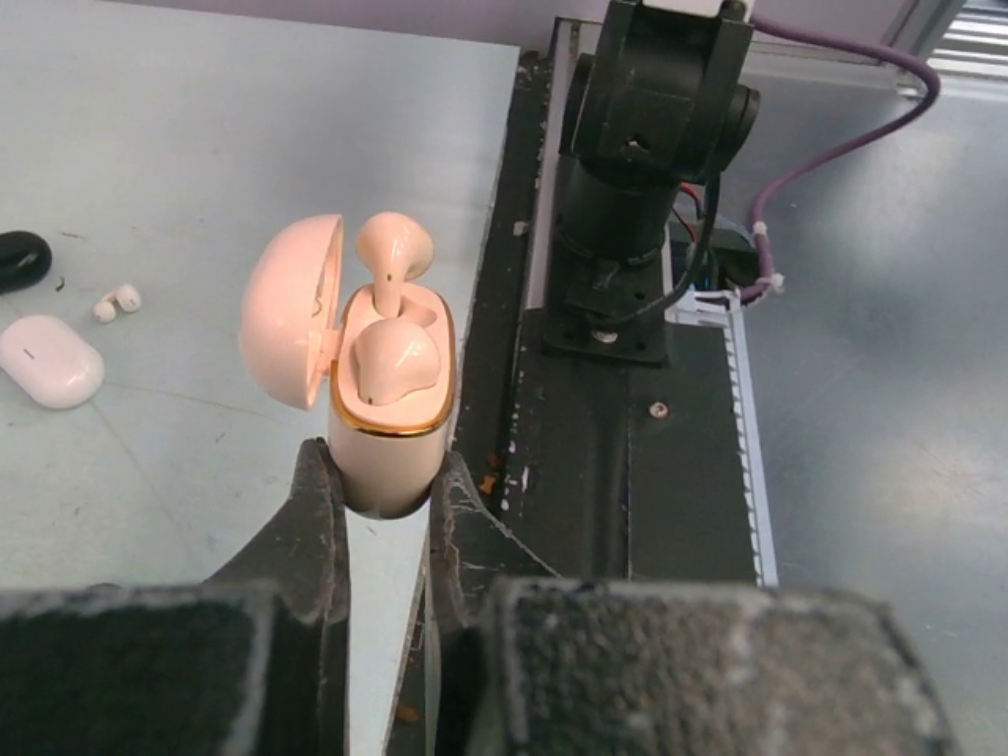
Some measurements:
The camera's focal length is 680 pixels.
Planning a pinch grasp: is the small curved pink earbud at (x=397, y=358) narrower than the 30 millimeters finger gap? yep
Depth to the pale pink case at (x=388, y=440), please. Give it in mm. 112 millimeters
